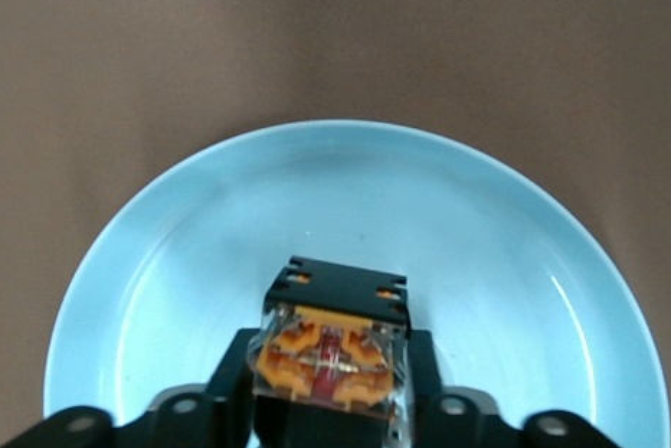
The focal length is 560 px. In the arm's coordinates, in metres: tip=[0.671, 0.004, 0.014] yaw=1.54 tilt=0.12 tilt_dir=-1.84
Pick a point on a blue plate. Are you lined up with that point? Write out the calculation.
Blue plate: pixel (530, 313)
Where the gripper would land: (332, 380)
Gap right in the image ≈ 0.059 m
Gap up in the image ≈ 0.017 m
Image right, in the arm's axes = (cos(yaw), sin(yaw)) = (cos(1.54), sin(1.54)) = (0.031, 1.000)
Image up, in the arm's axes = (-sin(yaw), cos(yaw)) = (-1.000, 0.031)
Move = gap right · image right + gap up · image up = 0.059 · (0.031, 1.000) + 0.017 · (-1.000, 0.031) = (-0.015, 0.060) m
Goal = tip + move = (0.671, 0.004) + (-0.015, 0.060) = (0.656, 0.064) m
Length of the move = √((-0.015)² + 0.060²) = 0.062 m
Lined up (within 0.02 m)? 0.062 ≥ 0.02, so no
